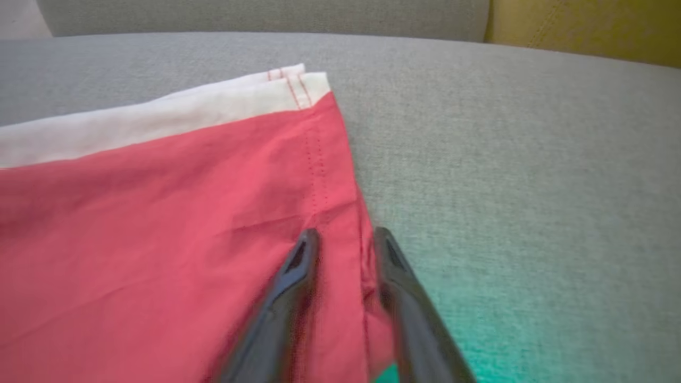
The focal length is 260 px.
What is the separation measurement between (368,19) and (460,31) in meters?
0.098

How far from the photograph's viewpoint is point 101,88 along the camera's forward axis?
6.56 inches

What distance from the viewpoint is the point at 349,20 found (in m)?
0.278

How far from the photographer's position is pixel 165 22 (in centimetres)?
30.1

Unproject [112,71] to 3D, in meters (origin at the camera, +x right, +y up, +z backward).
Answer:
(-0.159, 0.099, -0.175)

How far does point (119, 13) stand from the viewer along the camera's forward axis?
0.303 meters

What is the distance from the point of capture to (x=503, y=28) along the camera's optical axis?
0.886 feet

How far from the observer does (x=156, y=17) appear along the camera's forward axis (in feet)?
0.980

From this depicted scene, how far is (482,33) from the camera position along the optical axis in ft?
0.902

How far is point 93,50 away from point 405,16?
0.922 ft

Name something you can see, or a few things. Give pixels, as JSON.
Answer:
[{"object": "shorts", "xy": [159, 239]}]

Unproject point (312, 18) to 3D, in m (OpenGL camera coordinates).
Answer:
(-0.031, 0.211, -0.280)

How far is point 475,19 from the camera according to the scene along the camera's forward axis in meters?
0.266
